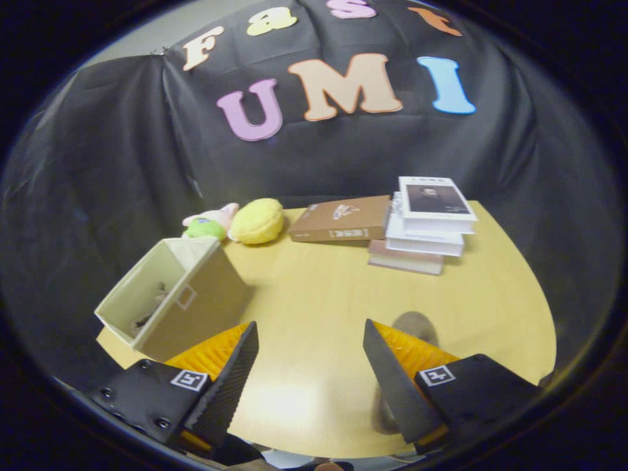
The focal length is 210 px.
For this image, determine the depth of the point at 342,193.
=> Approx. 0.890 m
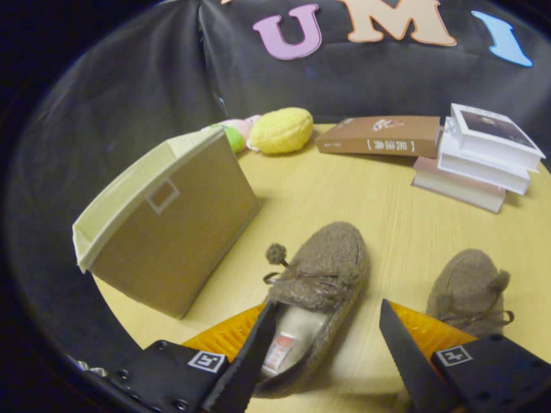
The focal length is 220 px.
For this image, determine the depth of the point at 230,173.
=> Approx. 0.332 m
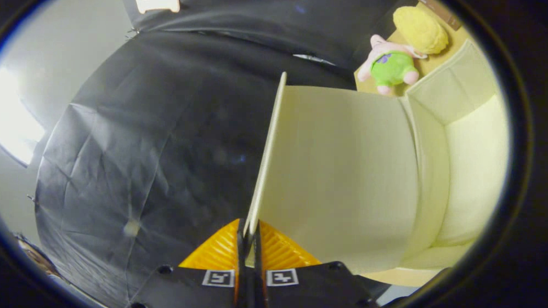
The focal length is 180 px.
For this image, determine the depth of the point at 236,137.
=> Approx. 0.562 m
